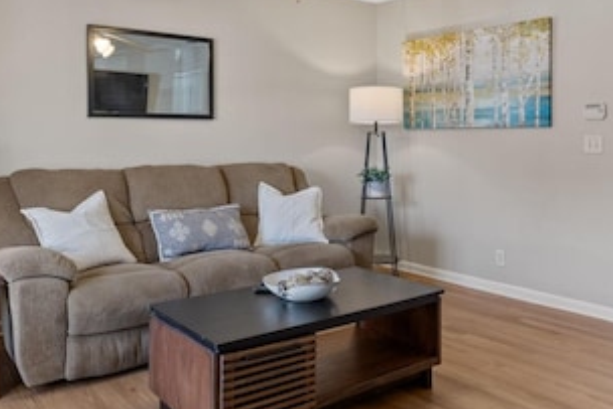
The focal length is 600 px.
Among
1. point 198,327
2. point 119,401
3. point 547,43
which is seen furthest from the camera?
point 547,43

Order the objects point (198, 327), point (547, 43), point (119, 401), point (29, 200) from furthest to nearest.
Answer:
1. point (547, 43)
2. point (29, 200)
3. point (119, 401)
4. point (198, 327)

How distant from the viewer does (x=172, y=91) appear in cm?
430

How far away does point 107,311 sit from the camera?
297cm

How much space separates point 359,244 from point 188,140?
1.47m

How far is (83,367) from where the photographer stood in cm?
299

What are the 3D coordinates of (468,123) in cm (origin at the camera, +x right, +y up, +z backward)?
(130, 66, -475)

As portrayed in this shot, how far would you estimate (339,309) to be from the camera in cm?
260

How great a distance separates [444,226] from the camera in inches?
200

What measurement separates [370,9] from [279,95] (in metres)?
1.36

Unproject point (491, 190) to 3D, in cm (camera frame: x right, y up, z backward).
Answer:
(144, 13, -469)

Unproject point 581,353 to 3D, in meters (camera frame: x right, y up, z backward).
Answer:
(1.53, -0.81, -3.41)

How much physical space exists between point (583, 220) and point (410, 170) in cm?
161

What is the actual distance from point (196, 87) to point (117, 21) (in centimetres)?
72

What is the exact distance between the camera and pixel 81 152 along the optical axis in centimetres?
397

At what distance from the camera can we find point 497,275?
471 cm

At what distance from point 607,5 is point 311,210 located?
7.85ft

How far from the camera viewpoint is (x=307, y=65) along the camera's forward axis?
5044mm

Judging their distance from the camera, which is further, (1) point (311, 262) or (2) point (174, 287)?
(1) point (311, 262)

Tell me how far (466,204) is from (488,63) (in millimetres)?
1139

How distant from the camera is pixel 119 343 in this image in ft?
10.1

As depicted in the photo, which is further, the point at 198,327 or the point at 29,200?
the point at 29,200

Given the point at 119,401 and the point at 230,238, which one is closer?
the point at 119,401
